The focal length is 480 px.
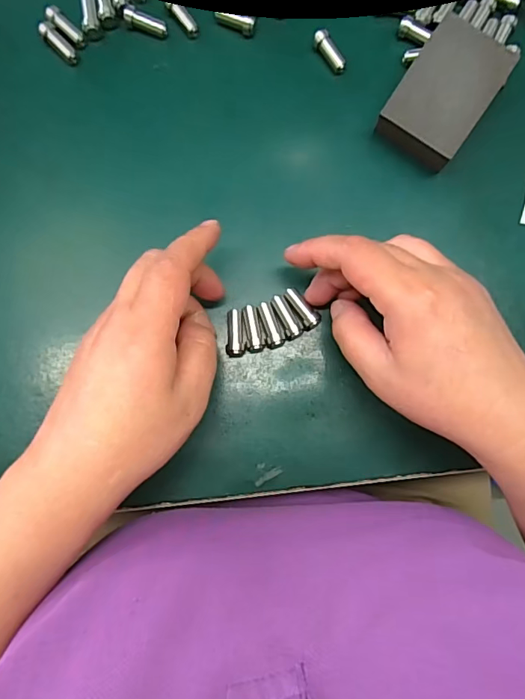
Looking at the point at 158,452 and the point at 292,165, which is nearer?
the point at 158,452

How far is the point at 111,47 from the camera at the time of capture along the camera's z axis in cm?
30.6

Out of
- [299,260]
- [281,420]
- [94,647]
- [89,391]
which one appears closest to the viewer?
[94,647]

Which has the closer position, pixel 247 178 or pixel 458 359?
pixel 458 359

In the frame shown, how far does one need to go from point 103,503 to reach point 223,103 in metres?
0.244

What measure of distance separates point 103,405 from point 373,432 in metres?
0.156

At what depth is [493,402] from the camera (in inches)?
8.30

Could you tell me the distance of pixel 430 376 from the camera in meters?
0.214

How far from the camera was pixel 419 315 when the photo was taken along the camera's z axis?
21.2cm

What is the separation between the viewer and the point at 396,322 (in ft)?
0.716

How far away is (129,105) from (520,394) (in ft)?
0.919

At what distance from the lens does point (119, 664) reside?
0.172 metres

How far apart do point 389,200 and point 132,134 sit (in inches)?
6.58

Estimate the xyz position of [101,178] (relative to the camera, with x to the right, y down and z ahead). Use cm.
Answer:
(-10.3, -10.9, 30.4)

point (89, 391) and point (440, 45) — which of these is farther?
point (440, 45)

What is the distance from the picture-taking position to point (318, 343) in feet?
0.941

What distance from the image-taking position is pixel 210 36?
30.9 centimetres

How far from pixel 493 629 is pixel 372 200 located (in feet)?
0.763

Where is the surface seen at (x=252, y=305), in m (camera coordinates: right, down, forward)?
(-0.006, -0.026, 0.282)

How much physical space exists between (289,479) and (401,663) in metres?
0.114

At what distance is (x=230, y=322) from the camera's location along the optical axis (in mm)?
280

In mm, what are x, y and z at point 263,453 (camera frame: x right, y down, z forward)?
(1, 61, 278)

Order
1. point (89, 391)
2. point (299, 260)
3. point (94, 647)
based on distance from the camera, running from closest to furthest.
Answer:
point (94, 647)
point (89, 391)
point (299, 260)
